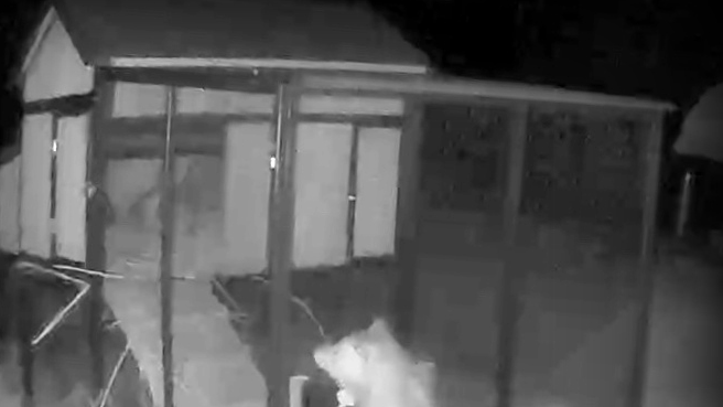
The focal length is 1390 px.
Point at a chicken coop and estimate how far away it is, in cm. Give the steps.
Position in the image: (309, 244)
Endpoints: (0, 178), (645, 332)
Size in the image = √((645 - 0)² + (332 - 178)²) = 663 px
Real size ≈ 126.8 cm
Depth = focal length × real size / size in the image = 1390 × 126.8 / 663 = 265.8 cm
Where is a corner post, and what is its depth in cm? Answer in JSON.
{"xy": [280, 339], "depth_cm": 264.5}
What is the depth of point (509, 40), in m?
2.562
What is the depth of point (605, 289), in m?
2.723
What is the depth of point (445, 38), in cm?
258.7
